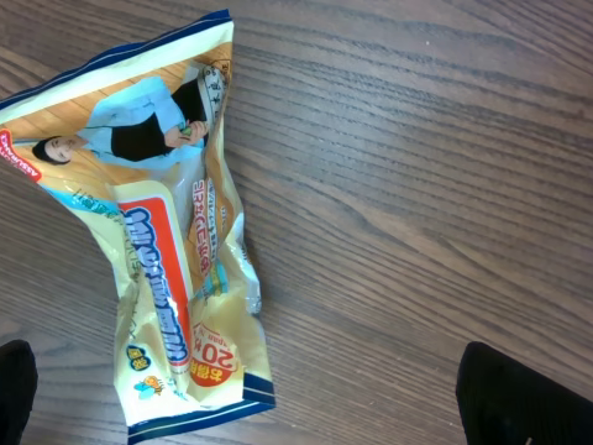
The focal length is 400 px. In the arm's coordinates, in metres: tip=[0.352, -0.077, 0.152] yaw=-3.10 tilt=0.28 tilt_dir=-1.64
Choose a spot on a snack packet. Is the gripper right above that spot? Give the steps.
Snack packet: pixel (109, 134)
Going straight down, the gripper lands at: (232, 237)
Error right in the picture ≈ -0.055 m
Error up in the picture ≈ 0.056 m
Picture right, in the arm's axes = (cos(yaw), sin(yaw)) = (cos(-3.10), sin(-3.10)) = (-0.999, -0.042)
Picture up, in the arm's axes = (-sin(yaw), cos(yaw)) = (0.042, -0.999)
Move = error right * picture right + error up * picture up = -0.055 * (-0.999, -0.042) + 0.056 * (0.042, -0.999) = (0.057, -0.054) m
Goal = tip + move = (0.352, -0.077) + (0.057, -0.054) = (0.409, -0.131) m
Length of the move = sqrt(0.057^2 + (-0.054)^2) = 0.079 m
Lined up (within 0.02 m)? 0.079 >= 0.02, so no
